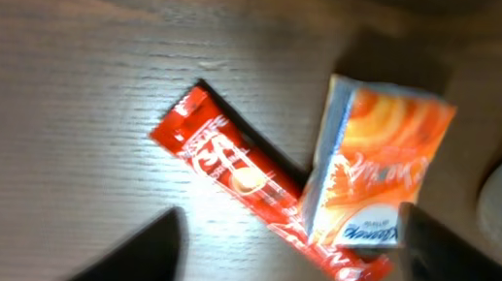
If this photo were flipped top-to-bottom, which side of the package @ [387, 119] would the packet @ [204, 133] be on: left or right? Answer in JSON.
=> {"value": "left"}
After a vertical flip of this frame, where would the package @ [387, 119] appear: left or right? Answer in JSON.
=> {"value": "right"}
